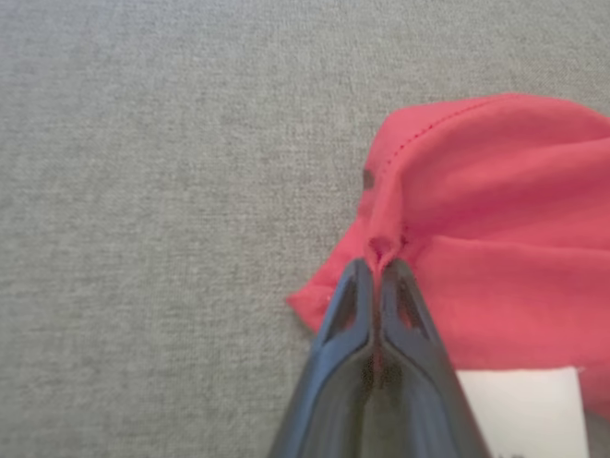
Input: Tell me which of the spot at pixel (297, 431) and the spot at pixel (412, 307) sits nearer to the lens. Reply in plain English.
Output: In the comparison between the spot at pixel (297, 431) and the spot at pixel (412, 307), the closer to the camera is the spot at pixel (297, 431).
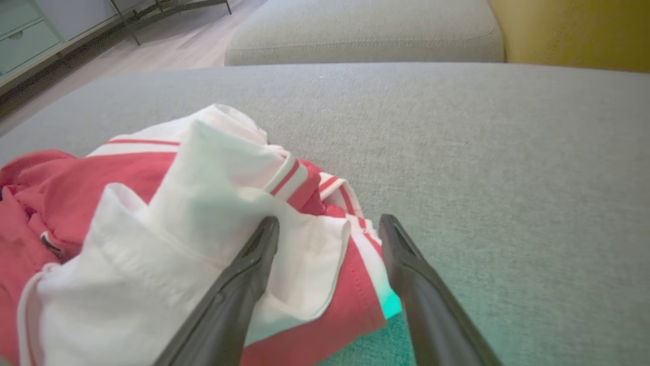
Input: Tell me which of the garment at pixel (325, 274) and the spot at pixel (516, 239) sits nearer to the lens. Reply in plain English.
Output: In the comparison between the garment at pixel (325, 274) and the spot at pixel (516, 239), the closer to the camera is the garment at pixel (325, 274).
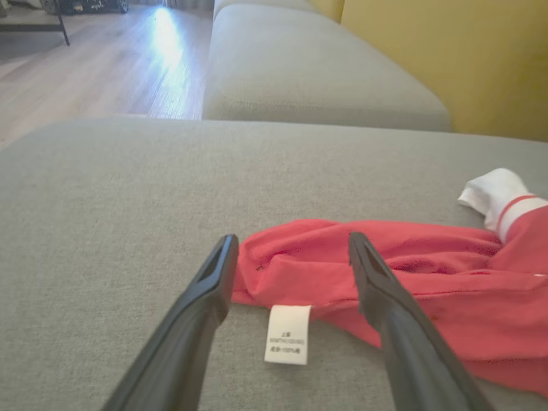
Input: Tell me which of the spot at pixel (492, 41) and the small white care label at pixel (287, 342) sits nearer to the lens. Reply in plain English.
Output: In the comparison between the spot at pixel (492, 41) and the small white care label at pixel (287, 342), the closer to the camera is the small white care label at pixel (287, 342).
